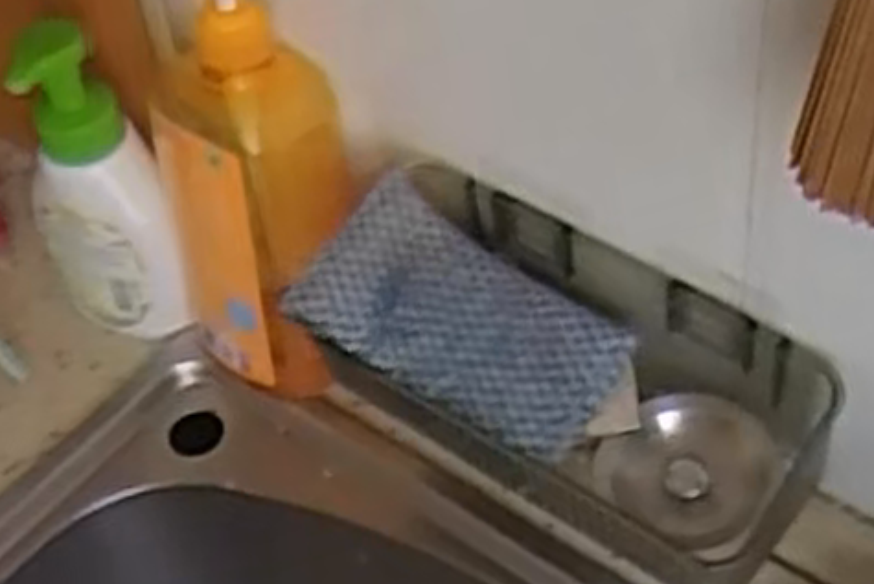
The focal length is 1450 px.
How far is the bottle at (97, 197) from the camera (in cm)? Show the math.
Edges: (41, 18), (148, 341)
True size: about 18.7 cm
Apparent size = sqrt((148 - 41)^2 + (341 - 18)^2) = 340 px
Distance = focal length * true size / apparent size = 1450 * 18.7 / 340 = 79.8 cm
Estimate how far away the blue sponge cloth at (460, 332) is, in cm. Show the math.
Edges: (327, 244), (590, 437)
True size: about 15.3 cm
Apparent size = sqrt((590 - 327)^2 + (437 - 244)^2) = 326 px
Distance = focal length * true size / apparent size = 1450 * 15.3 / 326 = 68.1 cm
